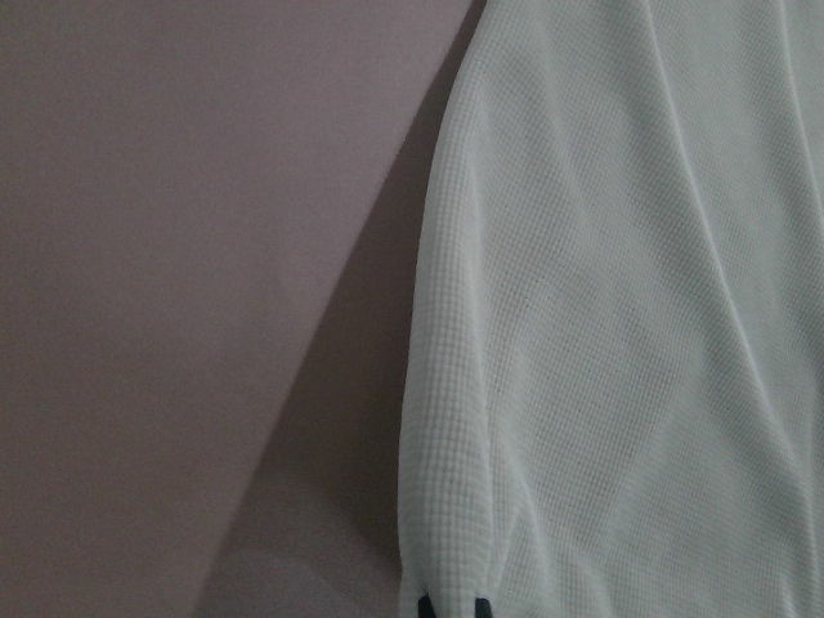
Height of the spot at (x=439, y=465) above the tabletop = 1.7 in
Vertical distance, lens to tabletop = 7.1 in
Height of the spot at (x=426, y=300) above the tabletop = 0.8 in
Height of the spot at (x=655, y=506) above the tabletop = 0.0 in
